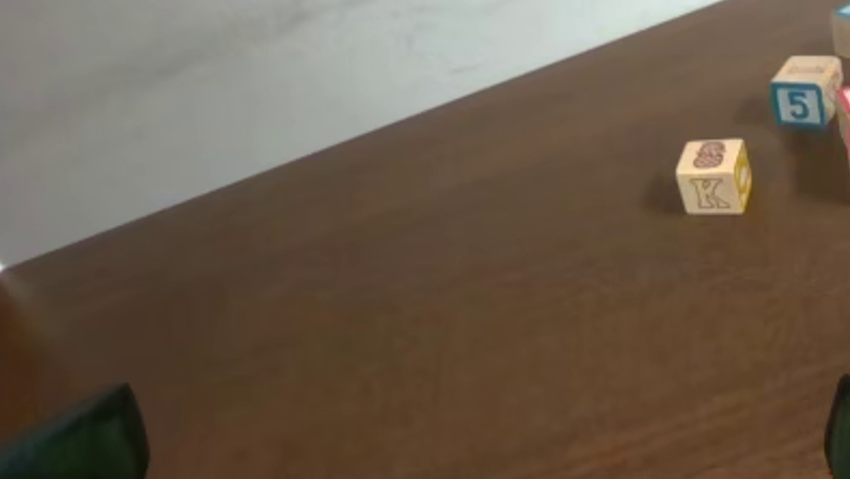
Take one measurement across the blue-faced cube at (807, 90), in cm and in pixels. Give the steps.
True size ≈ 4.1 cm
Endpoints: (807, 56), (807, 127)
Size in pixels = 127 - 56 = 71 px
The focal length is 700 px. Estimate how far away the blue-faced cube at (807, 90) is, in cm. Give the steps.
Depth = focal length * true size / size in pixels = 700 * 4.1 / 71 = 40.4 cm
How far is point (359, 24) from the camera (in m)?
0.59
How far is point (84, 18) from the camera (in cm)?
58.0
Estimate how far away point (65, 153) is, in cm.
64.2
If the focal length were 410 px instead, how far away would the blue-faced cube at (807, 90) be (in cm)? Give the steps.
Depth = focal length * true size / size in pixels = 410 * 4.1 / 71 = 23.7 cm
